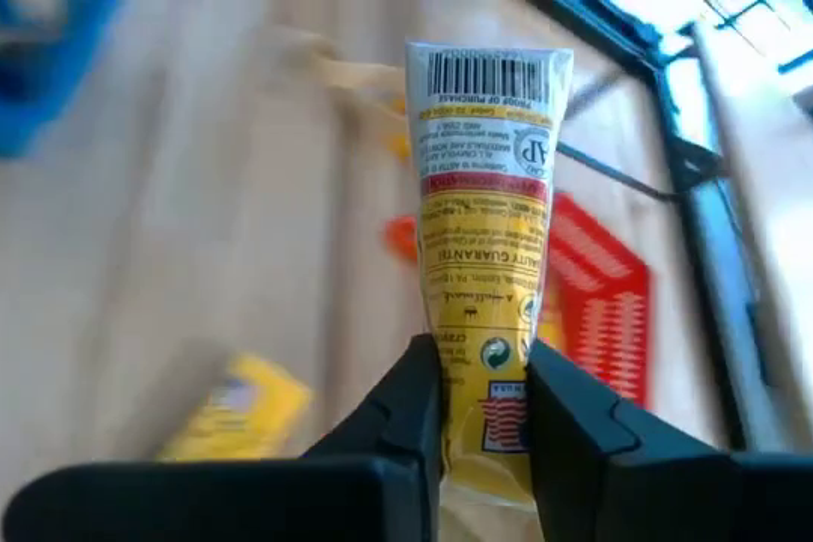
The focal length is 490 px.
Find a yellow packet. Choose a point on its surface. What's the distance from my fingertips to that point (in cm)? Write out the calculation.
Where the fingertips would meet: at (486, 353), depth ≈ 10.9 cm
Yellow packet: at (487, 95), depth ≈ 9.1 cm
Ahead = object depth − fingertip depth = 9.1 − 10.9 = -1.8 cm
Right of the fingertips ≈ -0.2 cm
Down from the fingertips ≈ -5.1 cm
Straight-line distance = √(ahead² + right² + down²) = √((-1.8)² + (-0.2)² + (-5.1)²) = 5.4 cm
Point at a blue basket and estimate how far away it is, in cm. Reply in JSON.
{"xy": [9, 95], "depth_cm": 14.8}
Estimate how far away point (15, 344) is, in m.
0.17
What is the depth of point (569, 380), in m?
0.08
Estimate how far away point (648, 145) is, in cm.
55.9
